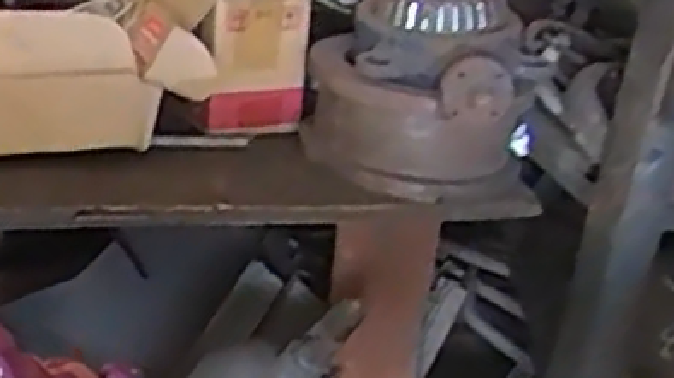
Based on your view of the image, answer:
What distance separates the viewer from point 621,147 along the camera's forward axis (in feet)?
3.353

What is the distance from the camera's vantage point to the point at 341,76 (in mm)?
1034

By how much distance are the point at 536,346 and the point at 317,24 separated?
21.11 inches

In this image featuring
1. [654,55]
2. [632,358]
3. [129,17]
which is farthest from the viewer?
[632,358]

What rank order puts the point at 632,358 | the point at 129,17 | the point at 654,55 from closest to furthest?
the point at 654,55 < the point at 129,17 < the point at 632,358

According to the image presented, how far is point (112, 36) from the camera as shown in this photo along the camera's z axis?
1.000m

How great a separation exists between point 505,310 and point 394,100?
1.814ft

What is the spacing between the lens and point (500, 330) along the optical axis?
1433 mm

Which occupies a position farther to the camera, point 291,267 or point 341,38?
point 291,267

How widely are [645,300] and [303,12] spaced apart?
1.825 ft

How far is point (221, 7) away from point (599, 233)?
0.423 meters

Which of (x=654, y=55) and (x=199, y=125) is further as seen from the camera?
(x=199, y=125)

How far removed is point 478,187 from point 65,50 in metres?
0.405

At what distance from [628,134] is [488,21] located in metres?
0.172

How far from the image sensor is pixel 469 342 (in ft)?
4.780

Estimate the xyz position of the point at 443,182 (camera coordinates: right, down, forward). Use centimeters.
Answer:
(10.0, -0.6, 102.2)

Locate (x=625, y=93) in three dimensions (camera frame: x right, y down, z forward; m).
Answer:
(0.264, -0.088, 1.009)

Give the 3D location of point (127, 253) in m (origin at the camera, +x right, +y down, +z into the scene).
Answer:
(-0.296, 0.092, 1.523)

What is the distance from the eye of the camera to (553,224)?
4.874ft

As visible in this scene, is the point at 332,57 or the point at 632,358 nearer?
the point at 332,57

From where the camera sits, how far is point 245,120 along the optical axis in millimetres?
1134

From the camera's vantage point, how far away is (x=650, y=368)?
4.264ft

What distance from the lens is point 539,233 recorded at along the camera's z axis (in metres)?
1.499
